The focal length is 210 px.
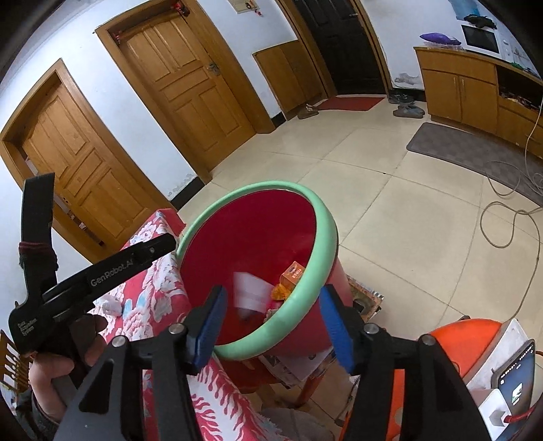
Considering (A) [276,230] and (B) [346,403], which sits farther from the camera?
(B) [346,403]

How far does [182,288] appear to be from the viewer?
0.755 feet

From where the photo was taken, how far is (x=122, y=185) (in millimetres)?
1560

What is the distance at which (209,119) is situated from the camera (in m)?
1.834

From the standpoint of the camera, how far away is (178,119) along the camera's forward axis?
64.14 inches

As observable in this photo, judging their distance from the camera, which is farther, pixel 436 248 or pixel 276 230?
pixel 436 248

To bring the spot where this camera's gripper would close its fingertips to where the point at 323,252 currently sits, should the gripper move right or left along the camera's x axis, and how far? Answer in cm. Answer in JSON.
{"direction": "right", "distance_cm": 4.3}

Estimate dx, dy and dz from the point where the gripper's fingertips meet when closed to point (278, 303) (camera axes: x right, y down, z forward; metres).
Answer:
(0.012, 0.107, 0.300)

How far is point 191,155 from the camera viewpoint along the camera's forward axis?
1.684m

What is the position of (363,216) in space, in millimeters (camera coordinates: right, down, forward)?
(398, -83, 844)

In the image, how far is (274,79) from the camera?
1.758 m

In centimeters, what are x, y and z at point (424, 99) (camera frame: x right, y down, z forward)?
(144.8, -130.4, 125.6)

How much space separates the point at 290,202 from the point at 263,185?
47mm

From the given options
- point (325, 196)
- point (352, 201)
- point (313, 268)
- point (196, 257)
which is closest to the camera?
point (313, 268)

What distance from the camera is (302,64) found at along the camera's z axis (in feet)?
5.910

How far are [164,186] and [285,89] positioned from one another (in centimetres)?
162.8

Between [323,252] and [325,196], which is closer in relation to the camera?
[323,252]

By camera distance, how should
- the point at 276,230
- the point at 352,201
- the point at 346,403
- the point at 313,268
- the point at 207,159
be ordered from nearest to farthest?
the point at 313,268 < the point at 276,230 < the point at 346,403 < the point at 352,201 < the point at 207,159

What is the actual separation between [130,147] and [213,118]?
36.32 inches

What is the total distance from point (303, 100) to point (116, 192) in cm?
225.4

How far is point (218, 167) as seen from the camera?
200.3cm

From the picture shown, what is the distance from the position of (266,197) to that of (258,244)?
10.6 cm

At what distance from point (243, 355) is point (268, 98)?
231.8cm

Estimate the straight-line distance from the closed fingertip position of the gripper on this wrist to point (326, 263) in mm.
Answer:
61

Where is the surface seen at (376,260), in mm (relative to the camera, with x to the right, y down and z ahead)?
(381, 88, 694)

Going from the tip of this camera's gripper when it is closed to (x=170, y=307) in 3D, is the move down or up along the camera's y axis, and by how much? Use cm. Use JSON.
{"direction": "down", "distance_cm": 4.5}

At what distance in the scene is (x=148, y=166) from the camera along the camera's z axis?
58.11 inches
